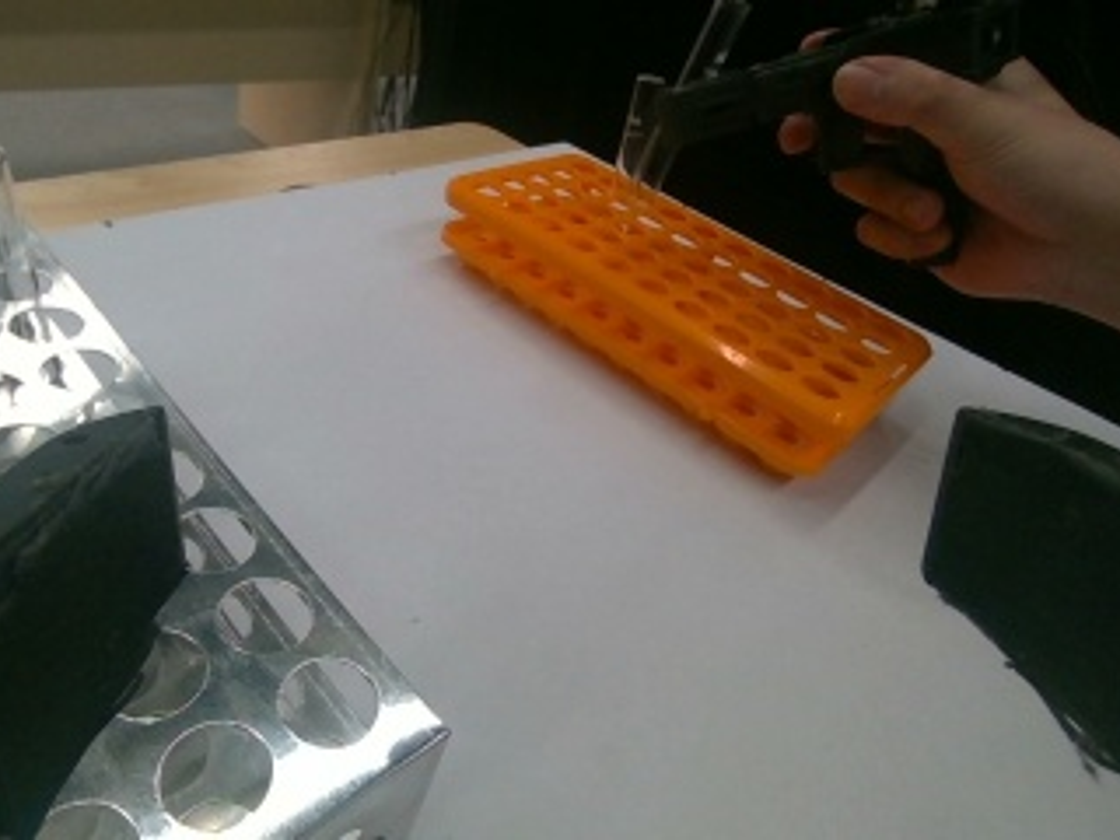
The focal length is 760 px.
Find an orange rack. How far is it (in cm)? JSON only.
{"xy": [768, 351], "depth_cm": 34.2}
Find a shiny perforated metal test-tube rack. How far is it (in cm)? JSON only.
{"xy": [274, 740], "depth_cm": 13.7}
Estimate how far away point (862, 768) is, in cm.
24.3
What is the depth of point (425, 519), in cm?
28.6
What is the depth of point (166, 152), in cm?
201.8
